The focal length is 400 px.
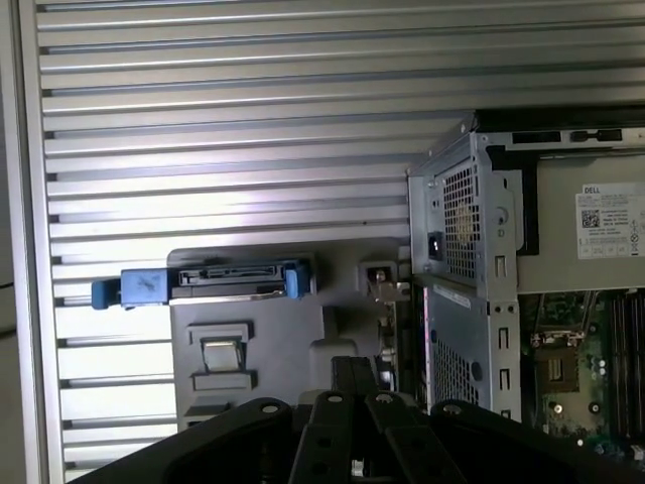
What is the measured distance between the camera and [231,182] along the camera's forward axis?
14.91 inches

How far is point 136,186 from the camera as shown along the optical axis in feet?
1.24

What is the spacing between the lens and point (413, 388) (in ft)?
1.23

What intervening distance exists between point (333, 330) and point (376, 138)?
0.18 m

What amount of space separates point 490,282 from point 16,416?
1441mm

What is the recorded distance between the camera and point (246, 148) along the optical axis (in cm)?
37.9

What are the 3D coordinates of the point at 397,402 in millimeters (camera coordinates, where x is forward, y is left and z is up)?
(112, -21, -44)

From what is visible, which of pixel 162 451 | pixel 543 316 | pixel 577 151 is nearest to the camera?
pixel 162 451

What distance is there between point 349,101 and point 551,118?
0.20 m

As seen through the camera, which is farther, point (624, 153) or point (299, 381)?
point (299, 381)

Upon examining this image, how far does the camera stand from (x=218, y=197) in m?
0.38

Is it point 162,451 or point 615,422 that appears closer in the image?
point 162,451

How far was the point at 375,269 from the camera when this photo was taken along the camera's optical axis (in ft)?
1.11

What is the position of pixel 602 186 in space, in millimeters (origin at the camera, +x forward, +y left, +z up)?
(224, -159, 35)

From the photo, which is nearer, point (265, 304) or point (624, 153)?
point (624, 153)

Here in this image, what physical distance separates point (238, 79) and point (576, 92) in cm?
32.6

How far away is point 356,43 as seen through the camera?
0.38 metres

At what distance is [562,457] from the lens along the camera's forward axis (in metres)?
0.08

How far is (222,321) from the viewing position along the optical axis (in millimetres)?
371

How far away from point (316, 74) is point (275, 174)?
104 mm

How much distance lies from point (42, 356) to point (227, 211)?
22.6 centimetres

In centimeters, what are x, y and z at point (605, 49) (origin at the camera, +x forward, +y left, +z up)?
(38.0, -27.2, 19.0)

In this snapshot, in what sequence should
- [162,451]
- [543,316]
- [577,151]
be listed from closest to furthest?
[162,451], [577,151], [543,316]
